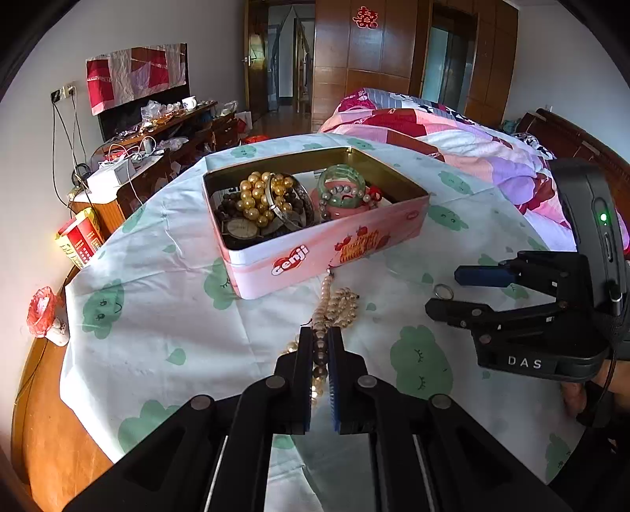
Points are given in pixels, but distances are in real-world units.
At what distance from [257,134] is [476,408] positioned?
9.465 ft

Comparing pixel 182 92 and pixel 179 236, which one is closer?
pixel 179 236

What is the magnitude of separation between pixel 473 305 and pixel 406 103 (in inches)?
55.55

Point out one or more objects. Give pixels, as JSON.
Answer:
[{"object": "grey pearl bracelet", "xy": [346, 193]}, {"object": "round wooden table", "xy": [51, 433]}, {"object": "silver bangle", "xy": [283, 204]}]

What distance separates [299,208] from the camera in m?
0.237

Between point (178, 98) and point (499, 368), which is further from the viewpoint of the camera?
point (178, 98)

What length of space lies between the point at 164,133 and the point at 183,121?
249 millimetres

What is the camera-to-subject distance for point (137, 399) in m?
0.102

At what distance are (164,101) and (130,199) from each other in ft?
2.937

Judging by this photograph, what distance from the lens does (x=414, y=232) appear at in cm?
23.2

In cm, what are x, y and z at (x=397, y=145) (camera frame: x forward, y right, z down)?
(57.5, 21.9, -34.6)

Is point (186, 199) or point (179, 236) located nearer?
point (179, 236)

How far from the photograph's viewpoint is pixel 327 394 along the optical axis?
129mm

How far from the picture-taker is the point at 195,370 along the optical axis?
128 mm

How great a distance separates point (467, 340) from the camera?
156 millimetres

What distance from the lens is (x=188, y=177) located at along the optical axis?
0.298 meters

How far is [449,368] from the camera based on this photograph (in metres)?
0.142

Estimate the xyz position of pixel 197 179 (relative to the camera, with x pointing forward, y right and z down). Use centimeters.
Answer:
(29.4, -16.8, -13.0)
